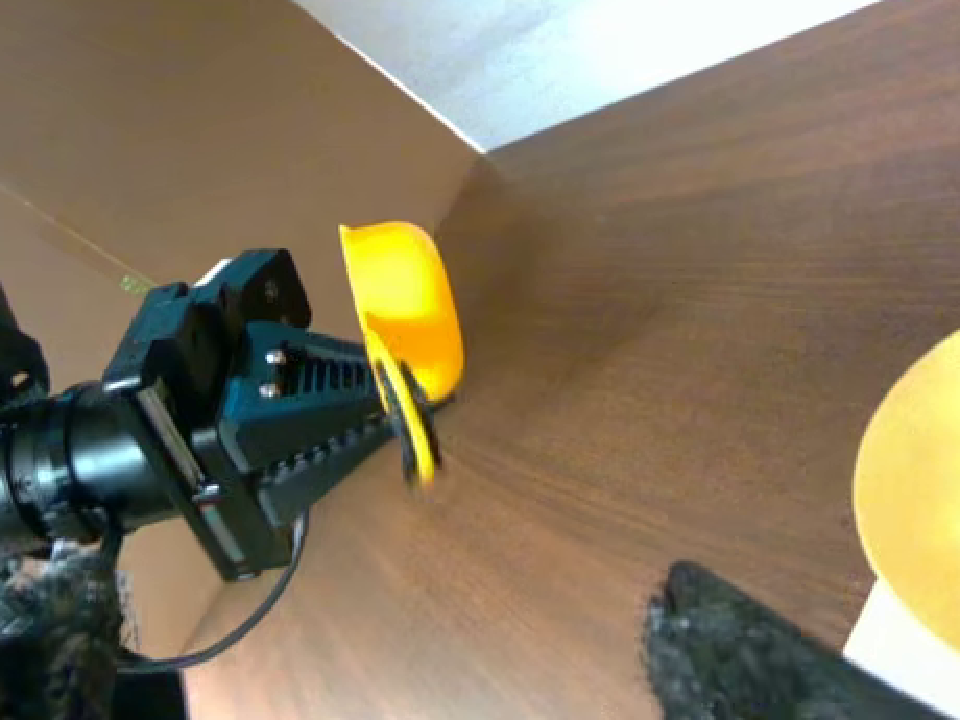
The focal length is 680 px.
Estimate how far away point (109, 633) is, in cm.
9.1
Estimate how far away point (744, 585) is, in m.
0.32
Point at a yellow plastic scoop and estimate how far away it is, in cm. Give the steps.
Position in the image: (393, 261)
Edge pixels: (371, 361), (460, 338)
Size in pixels = √((460 − 371)² + (361 − 338)²) = 92 px
Physical size ≈ 3.1 cm
Distance = focal length × physical size ÷ size in pixels = 680 × 3.1 ÷ 92 = 22.9 cm
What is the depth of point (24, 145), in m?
0.81
